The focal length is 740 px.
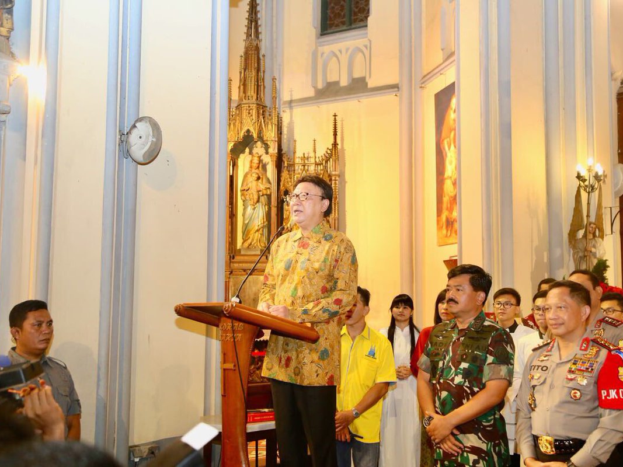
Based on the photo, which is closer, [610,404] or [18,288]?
[610,404]

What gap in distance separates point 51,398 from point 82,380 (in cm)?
300

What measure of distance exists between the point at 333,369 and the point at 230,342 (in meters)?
0.46

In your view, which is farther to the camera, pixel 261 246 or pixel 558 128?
pixel 261 246

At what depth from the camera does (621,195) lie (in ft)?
35.5

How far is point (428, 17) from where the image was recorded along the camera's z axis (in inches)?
473

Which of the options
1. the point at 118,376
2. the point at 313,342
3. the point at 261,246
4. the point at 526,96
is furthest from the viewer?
the point at 261,246

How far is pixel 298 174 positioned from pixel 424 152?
6.78 ft

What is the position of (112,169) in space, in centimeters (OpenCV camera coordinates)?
(-120, -38, 448)

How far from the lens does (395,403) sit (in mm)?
5356

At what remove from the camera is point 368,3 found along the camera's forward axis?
13107 millimetres

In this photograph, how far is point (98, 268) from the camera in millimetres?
4402

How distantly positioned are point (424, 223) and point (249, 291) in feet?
9.87

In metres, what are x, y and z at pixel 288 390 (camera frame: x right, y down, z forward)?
(-0.10, 0.68, 3.18)

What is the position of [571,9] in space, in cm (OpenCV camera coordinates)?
(310, -268, 876)

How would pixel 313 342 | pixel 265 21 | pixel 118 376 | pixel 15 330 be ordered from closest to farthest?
pixel 313 342
pixel 15 330
pixel 118 376
pixel 265 21

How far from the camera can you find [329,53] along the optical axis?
43.5 feet

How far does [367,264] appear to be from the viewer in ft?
41.0

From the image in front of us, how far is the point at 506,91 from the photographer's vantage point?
8.24m

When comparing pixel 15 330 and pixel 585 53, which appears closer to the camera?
pixel 15 330

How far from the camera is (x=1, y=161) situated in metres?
4.18

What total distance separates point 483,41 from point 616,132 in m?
3.58

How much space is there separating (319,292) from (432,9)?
31.8 feet
